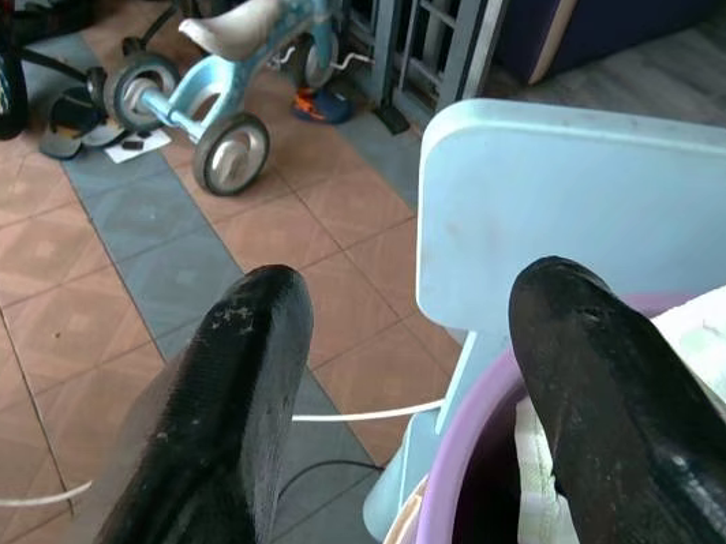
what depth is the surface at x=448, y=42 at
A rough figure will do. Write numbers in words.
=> one thousand one hundred sixty-nine millimetres
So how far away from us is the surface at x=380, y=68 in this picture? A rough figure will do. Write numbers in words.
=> one thousand two hundred seventy-two millimetres
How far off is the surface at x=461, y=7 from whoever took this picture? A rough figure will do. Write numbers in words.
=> one thousand forty-nine millimetres
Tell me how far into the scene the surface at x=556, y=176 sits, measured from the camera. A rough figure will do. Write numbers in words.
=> three hundred forty-two millimetres
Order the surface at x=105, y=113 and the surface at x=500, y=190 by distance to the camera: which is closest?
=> the surface at x=500, y=190
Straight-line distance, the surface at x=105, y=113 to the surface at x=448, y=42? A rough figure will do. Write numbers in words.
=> seven hundred seventy-two millimetres
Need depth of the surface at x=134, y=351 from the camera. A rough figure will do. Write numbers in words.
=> nine hundred fifty millimetres
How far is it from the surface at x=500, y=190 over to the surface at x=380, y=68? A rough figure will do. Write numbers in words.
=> one thousand nine millimetres
